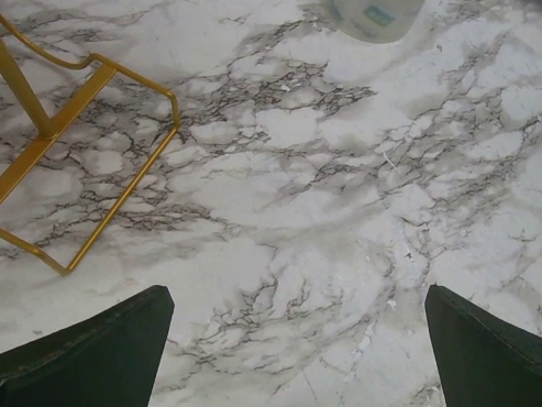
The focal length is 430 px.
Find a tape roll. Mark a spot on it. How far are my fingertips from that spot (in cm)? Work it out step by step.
Where the fingertips would meet: pixel (298, 295), depth ≈ 14.9 cm
Tape roll: pixel (374, 4), depth ≈ 41.6 cm
Forward = object depth - fingertip depth = 41.6 - 14.9 = 26.7 cm
Right of the fingertips ≈ 6.1 cm
Down from the fingertips ≈ -24.8 cm
Straight-line distance = sqrt(forward^2 + right^2 + down^2) = sqrt(26.7^2 + 6.1^2 + (-24.8)^2) = 36.9 cm
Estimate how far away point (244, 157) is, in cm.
37.9
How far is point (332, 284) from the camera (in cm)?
36.2
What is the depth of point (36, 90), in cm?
35.7
